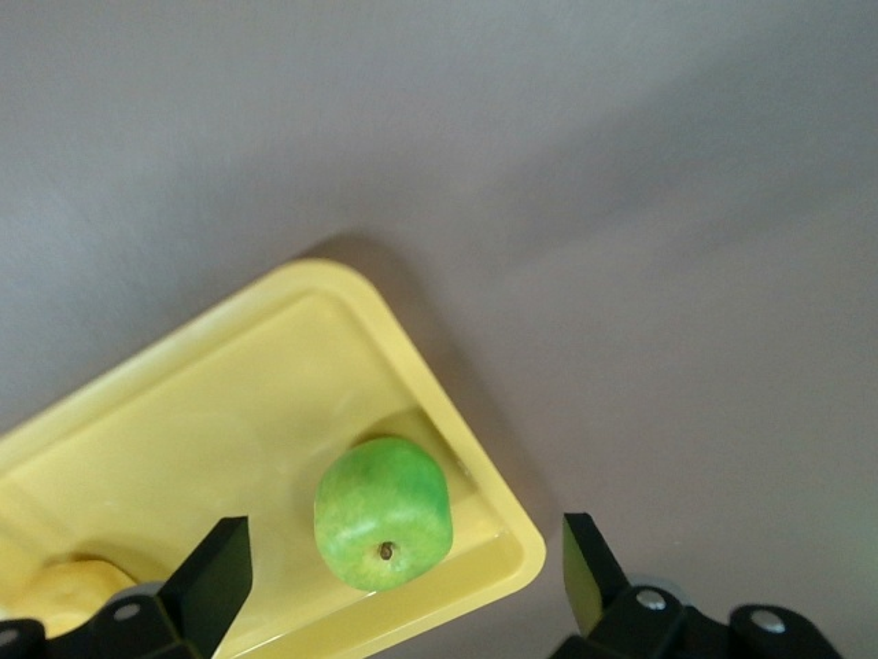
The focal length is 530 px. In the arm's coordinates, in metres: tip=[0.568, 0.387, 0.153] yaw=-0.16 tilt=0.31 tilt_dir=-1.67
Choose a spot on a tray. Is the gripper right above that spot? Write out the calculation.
Tray: pixel (224, 422)
Going straight down, the gripper lands at: (413, 348)
Offset right in the picture: about -0.117 m
Offset up in the picture: about -0.059 m
Picture right, in the arm's axes = (cos(yaw), sin(yaw)) = (cos(-0.16), sin(-0.16)) = (0.987, -0.159)
Picture up, in the arm's axes = (-sin(yaw), cos(yaw)) = (0.159, 0.987)
Move = offset right * picture right + offset up * picture up = -0.117 * (0.987, -0.159) + (-0.059) * (0.159, 0.987) = (-0.125, -0.040) m
Target = tip + move = (0.568, 0.387) + (-0.125, -0.040) = (0.443, 0.347) m
Length of the move = sqrt((-0.125)^2 + (-0.040)^2) = 0.131 m
Lined up (within 0.02 m)? 0.131 >= 0.02, so no
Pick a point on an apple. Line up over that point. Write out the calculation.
Apple: pixel (382, 508)
Going straight down, the gripper lands at: (413, 348)
Offset right in the picture: about -0.018 m
Offset up in the picture: about -0.078 m
Picture right, in the arm's axes = (cos(yaw), sin(yaw)) = (cos(-0.16), sin(-0.16)) = (0.987, -0.159)
Picture up, in the arm's axes = (-sin(yaw), cos(yaw)) = (0.159, 0.987)
Move = offset right * picture right + offset up * picture up = -0.018 * (0.987, -0.159) + (-0.078) * (0.159, 0.987) = (-0.030, -0.074) m
Target = tip + move = (0.568, 0.387) + (-0.030, -0.074) = (0.538, 0.313) m
Length of the move = sqrt((-0.030)^2 + (-0.074)^2) = 0.080 m
Lined up already (within 0.02 m)? 0.080 >= 0.02, so no
